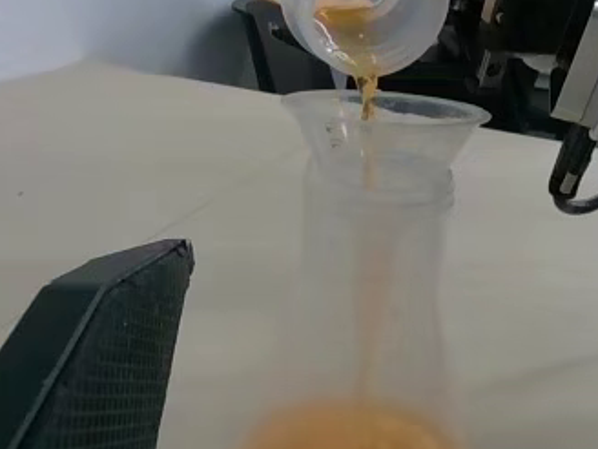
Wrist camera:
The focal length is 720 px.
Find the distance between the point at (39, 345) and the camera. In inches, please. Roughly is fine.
Approximately 3in.
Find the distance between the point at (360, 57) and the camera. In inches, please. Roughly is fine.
Approximately 9in.
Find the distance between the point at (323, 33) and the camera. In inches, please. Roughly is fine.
Approximately 9in.
